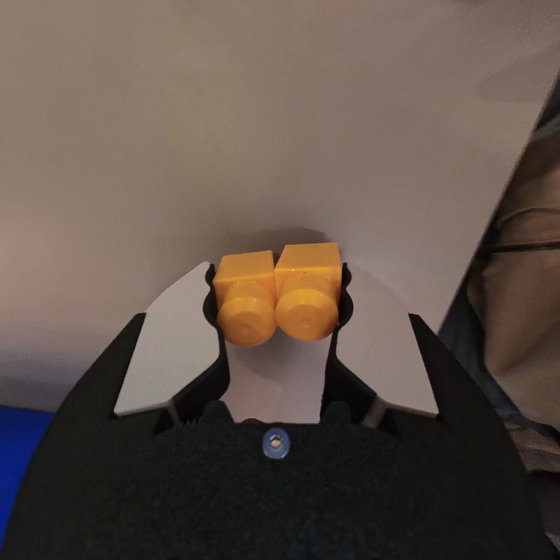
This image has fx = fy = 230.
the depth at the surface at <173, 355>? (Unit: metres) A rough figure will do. 0.07 metres
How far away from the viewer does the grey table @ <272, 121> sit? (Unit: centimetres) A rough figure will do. 14 centimetres
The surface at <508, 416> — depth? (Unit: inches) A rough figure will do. 13 inches
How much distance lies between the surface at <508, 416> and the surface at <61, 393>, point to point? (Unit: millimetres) 547 millimetres
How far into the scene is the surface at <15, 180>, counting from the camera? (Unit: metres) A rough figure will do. 0.15 metres
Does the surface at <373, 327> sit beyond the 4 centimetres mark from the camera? yes
